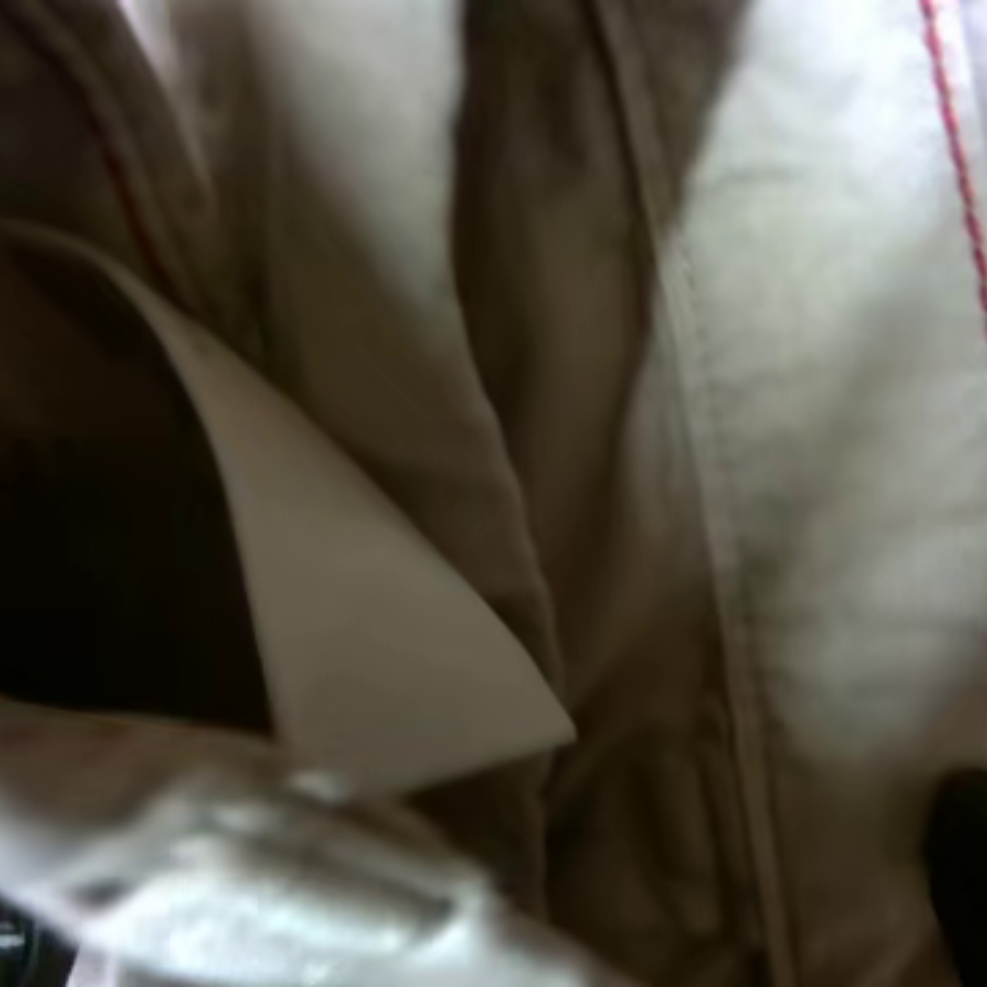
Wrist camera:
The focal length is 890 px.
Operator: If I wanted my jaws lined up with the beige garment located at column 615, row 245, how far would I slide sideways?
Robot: right 0.5 in
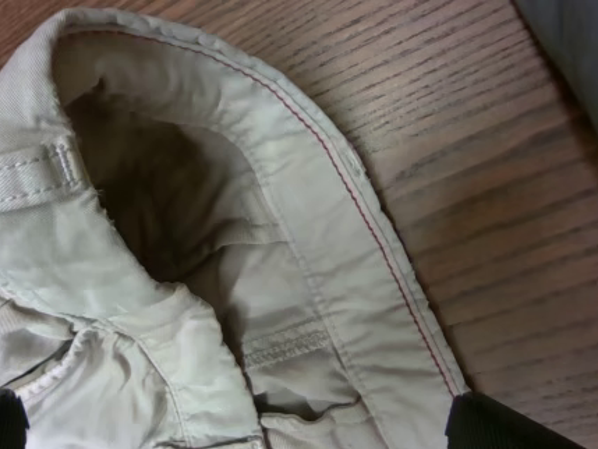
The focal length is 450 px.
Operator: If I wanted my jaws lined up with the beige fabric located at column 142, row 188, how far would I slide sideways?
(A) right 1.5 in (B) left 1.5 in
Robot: B
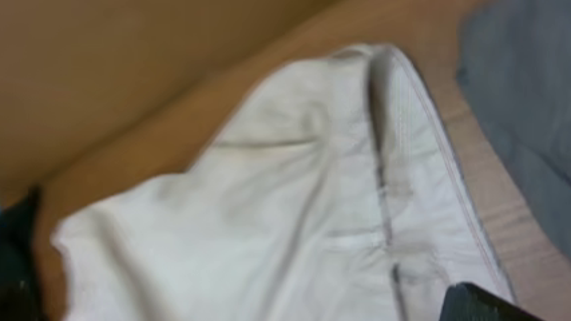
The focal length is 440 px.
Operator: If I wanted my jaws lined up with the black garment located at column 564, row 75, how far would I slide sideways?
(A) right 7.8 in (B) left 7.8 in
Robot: A
